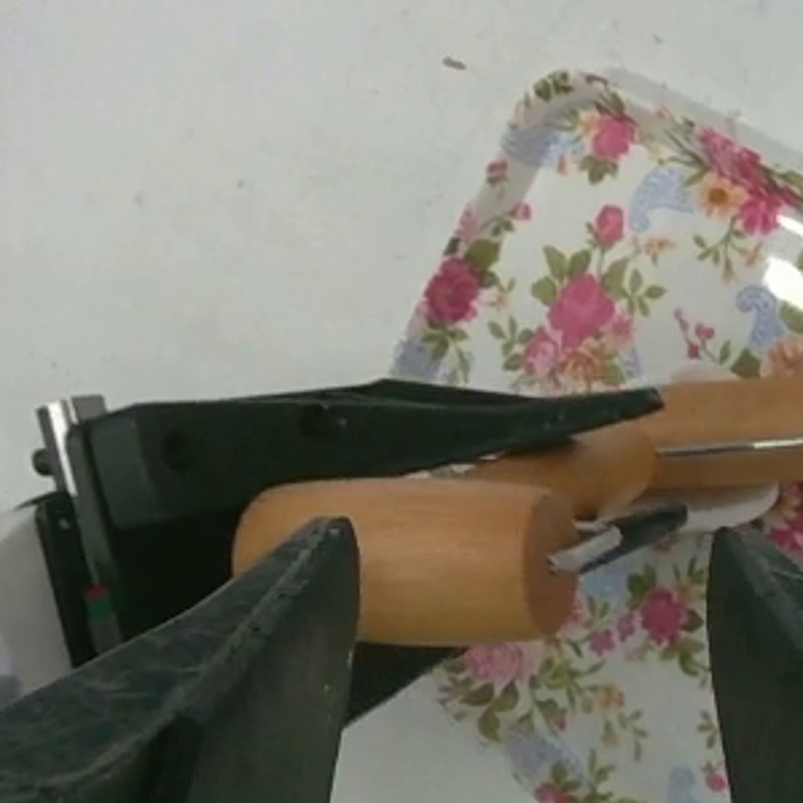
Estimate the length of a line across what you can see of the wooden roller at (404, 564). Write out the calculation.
Physical size ≈ 2.9 cm
Endpoints: (404, 479), (404, 643)
Apparent size = 643 − 479 = 164 px
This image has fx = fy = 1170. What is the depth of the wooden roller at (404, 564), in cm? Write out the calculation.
Distance = focal length × physical size / apparent size = 1170 × 2.9 / 164 = 20.7 cm
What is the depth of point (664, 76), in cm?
39.8
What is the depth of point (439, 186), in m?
0.453
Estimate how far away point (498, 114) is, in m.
0.440
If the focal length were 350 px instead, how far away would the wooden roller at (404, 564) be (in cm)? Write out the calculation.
Distance = focal length × physical size / apparent size = 350 × 2.9 / 164 = 6.2 cm
